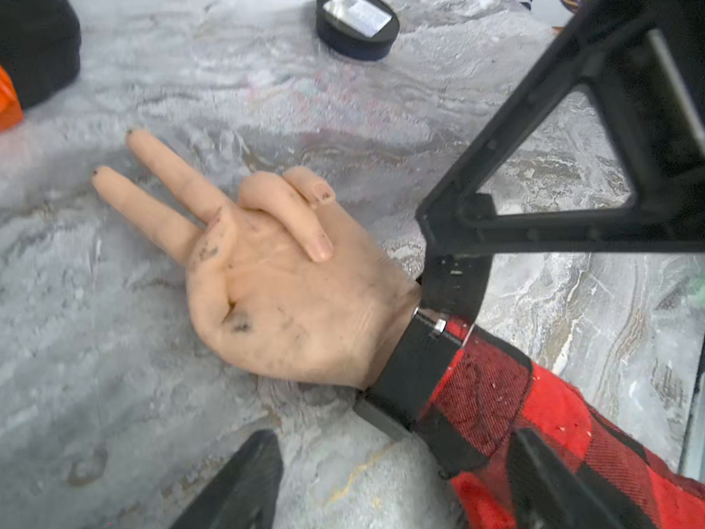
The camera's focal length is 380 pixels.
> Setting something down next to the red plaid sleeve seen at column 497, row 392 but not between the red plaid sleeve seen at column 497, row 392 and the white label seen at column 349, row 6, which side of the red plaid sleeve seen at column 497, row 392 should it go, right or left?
right
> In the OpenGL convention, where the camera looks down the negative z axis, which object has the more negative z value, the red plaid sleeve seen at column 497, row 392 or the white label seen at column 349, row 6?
the white label
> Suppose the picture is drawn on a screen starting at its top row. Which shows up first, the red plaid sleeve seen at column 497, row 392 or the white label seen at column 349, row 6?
the white label
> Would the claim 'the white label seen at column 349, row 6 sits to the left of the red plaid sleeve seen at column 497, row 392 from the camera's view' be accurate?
yes
